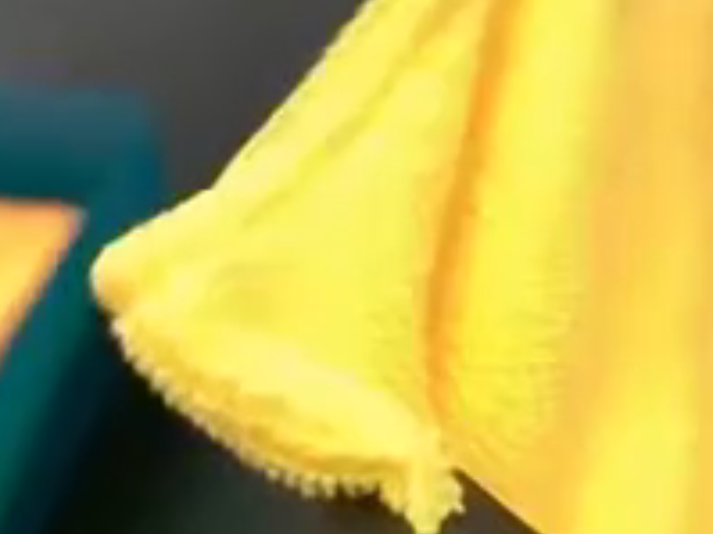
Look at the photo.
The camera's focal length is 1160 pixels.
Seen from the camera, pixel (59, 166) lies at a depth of 406 millimeters.
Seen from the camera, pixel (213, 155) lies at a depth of 454 millimeters.
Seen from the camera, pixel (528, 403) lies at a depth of 118 millimeters.
